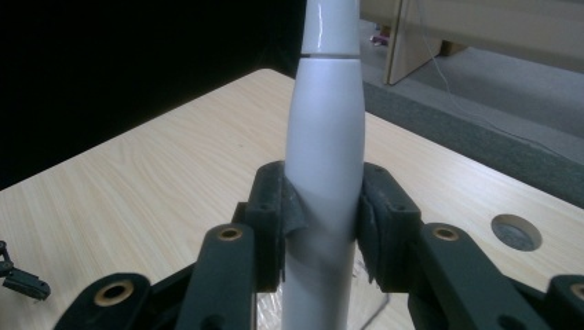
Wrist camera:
(1) So how far away from us is the toothbrush handle near (324, 186) in this picture?
1: 13.3cm
2: 8.6cm
Solution: 2: 8.6cm
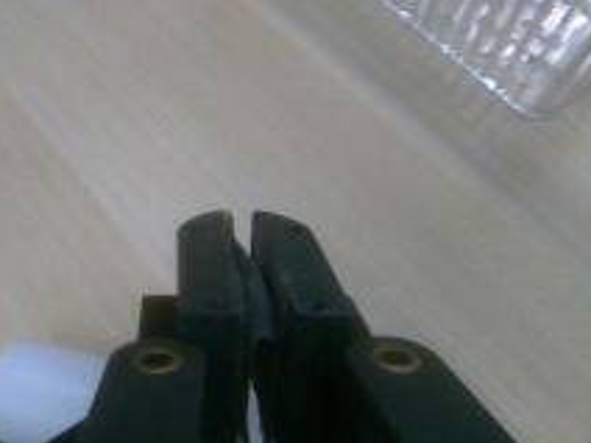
(2) So how far away from us is the short white roll near (32, 394) in this picture?
1: 39.4cm
2: 19.2cm
3: 9.4cm
Solution: 3: 9.4cm
